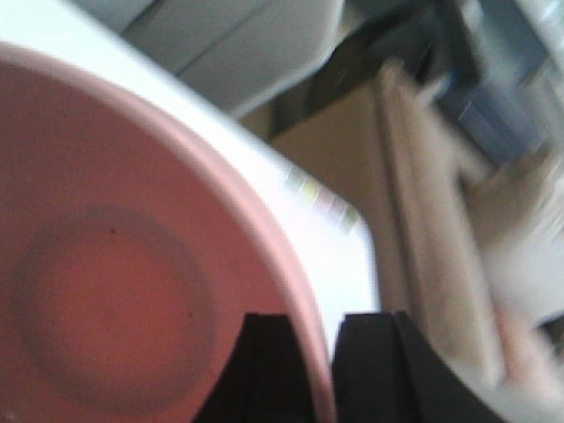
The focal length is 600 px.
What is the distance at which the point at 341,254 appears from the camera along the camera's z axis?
0.824 m

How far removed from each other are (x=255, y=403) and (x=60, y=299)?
0.316ft

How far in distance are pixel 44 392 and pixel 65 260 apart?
0.036m

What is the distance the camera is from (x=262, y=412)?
8.3 centimetres

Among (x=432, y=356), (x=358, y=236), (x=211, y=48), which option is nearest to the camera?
(x=432, y=356)

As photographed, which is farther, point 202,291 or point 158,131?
point 202,291

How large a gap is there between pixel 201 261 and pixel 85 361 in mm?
44

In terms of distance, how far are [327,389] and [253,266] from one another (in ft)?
0.177

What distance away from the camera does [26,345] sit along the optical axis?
0.167 metres

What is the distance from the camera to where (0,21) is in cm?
53.1

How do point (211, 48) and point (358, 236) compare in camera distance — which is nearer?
point (358, 236)

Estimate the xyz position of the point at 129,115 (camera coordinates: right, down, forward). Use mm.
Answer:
(-28, -18, 113)

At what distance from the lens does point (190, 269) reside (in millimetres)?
157

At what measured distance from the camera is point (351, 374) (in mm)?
93

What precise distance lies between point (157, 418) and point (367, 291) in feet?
2.281

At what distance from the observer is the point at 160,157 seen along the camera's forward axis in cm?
13.6

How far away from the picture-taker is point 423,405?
81mm

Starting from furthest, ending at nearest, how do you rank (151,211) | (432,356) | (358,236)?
1. (358,236)
2. (151,211)
3. (432,356)

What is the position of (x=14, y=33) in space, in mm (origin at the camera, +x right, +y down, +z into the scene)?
(-232, -154, 537)

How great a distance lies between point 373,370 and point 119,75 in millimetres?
587

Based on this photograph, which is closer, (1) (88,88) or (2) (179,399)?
(1) (88,88)

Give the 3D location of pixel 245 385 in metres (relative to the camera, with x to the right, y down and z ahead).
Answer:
(-0.005, 0.025, 0.089)

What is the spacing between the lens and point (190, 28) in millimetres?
1079
